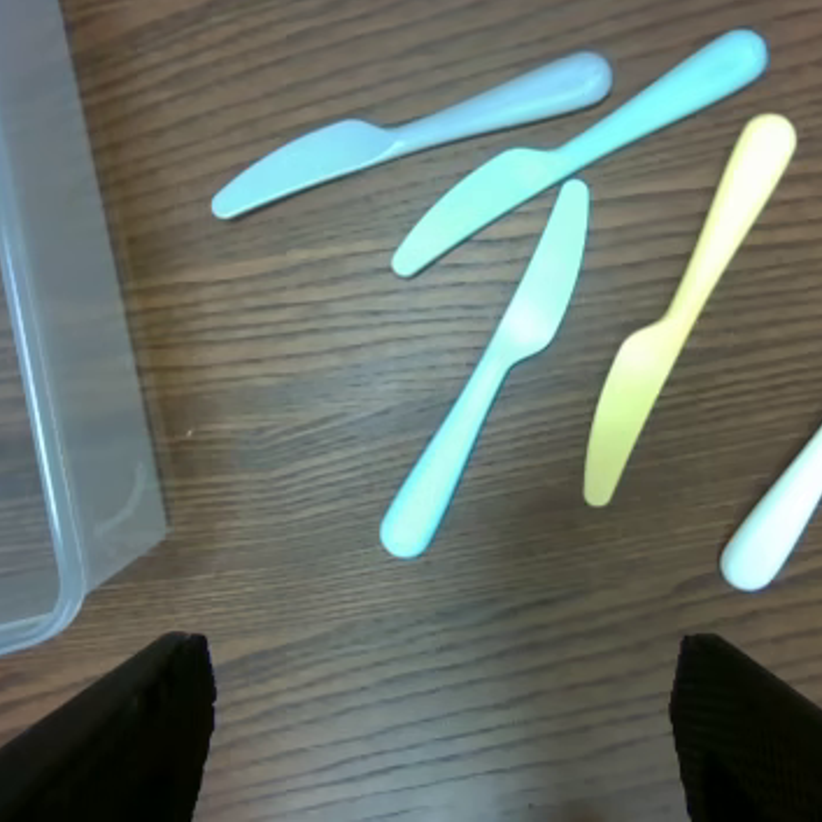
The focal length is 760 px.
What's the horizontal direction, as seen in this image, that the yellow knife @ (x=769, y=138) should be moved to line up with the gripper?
left
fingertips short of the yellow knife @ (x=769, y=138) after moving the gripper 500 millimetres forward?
no
